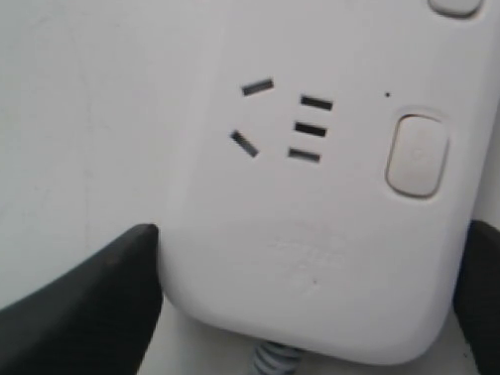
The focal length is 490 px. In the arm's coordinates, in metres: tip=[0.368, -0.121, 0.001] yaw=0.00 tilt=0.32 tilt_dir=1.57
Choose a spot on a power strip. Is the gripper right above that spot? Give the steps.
Power strip: pixel (327, 209)
Where the gripper would land: (311, 277)
Error right in the picture ≈ 0.004 m
Error up in the picture ≈ 0.018 m
Picture right, in the arm's axes = (cos(yaw), sin(yaw)) = (cos(0.00), sin(0.00)) = (1.000, 0.000)
Picture up, in the arm's axes = (-sin(yaw), cos(yaw)) = (0.000, 1.000)
Move = error right · picture right + error up · picture up = 0.004 · (1.000, 0.000) + 0.018 · (0.000, 1.000) = (0.004, 0.018) m
Goal = tip + move = (0.368, -0.121) + (0.004, 0.018) = (0.372, -0.103) m
Distance to move = √(0.004² + 0.018²) = 0.018 m
Lined up (within 0.02 m)? 0.018 < 0.02, so yes
